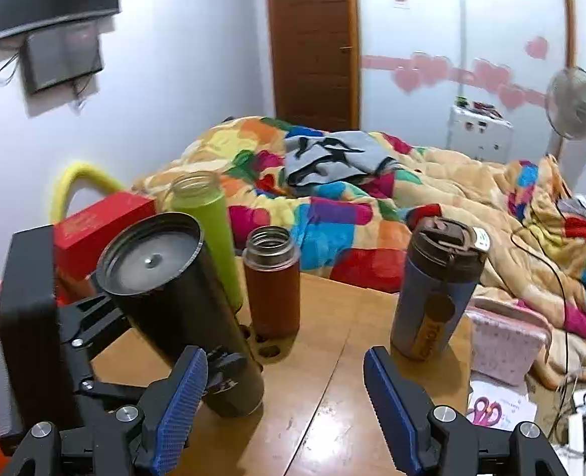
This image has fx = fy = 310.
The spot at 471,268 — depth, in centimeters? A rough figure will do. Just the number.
25
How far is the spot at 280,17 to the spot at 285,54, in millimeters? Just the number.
400
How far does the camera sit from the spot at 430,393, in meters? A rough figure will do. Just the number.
0.29
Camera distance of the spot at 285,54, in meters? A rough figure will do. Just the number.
2.61
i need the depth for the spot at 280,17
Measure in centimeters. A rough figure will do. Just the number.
240
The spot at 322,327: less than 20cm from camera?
no
